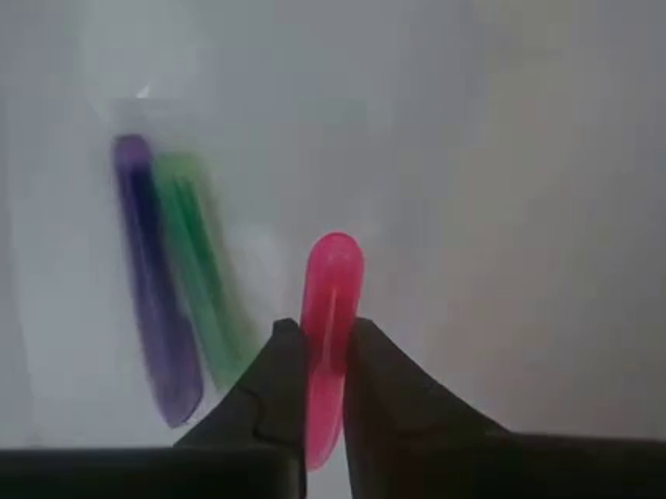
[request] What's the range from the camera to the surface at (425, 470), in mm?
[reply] 58 mm.
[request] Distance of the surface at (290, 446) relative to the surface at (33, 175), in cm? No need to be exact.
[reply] 11 cm.
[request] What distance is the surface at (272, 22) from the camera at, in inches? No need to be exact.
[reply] 5 in.
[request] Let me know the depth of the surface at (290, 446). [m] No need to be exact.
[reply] 0.06 m.
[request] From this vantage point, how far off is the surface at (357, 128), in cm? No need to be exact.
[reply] 13 cm.
